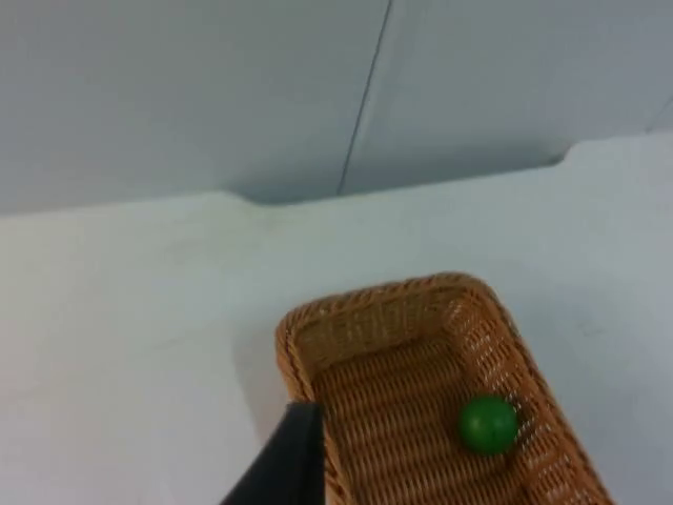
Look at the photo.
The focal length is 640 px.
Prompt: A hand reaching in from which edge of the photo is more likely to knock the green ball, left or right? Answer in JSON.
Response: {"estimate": "right"}

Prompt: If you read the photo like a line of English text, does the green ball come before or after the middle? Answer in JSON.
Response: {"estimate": "after"}

